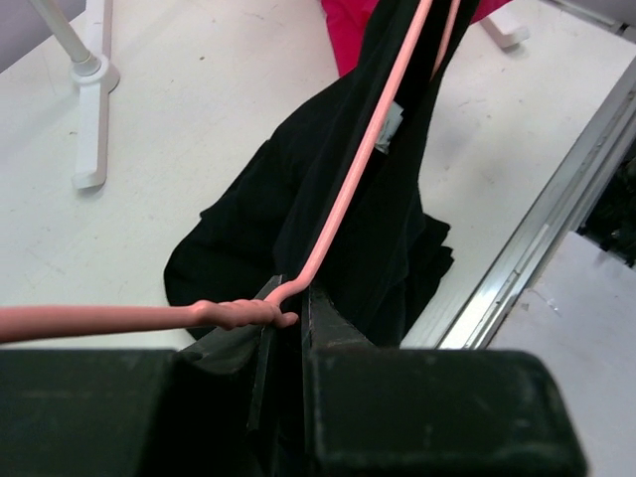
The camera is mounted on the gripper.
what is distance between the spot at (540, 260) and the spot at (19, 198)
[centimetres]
64.1
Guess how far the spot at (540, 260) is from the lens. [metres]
0.441
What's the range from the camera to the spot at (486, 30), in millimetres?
559
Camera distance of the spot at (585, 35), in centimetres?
55.2
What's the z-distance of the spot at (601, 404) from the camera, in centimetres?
38.5
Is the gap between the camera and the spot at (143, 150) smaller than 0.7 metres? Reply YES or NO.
YES
